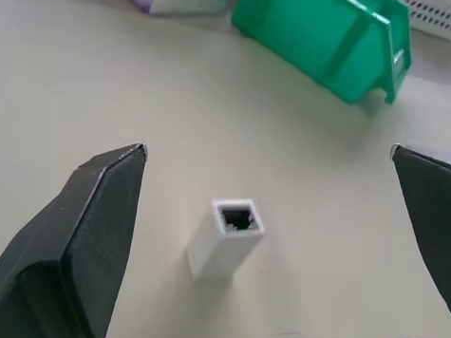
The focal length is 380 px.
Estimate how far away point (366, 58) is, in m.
0.309
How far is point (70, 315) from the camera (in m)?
0.064
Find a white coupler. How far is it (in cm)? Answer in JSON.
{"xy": [224, 237], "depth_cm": 14.4}
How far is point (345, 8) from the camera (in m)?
0.300
